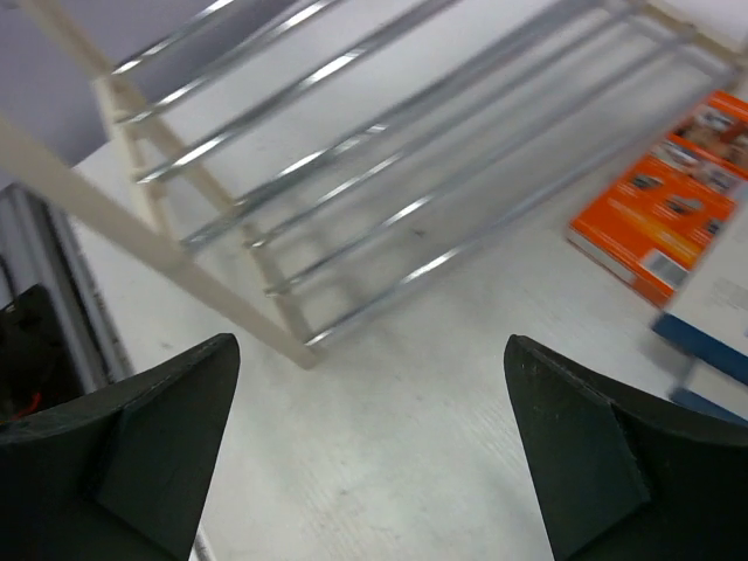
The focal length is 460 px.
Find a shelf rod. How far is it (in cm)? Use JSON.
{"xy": [580, 102], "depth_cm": 42.7}
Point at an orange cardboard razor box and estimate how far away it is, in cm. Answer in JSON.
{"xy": [650, 227], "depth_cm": 33.9}
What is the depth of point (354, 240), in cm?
42.6
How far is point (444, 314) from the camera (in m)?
0.38
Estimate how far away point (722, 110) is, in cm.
36.5
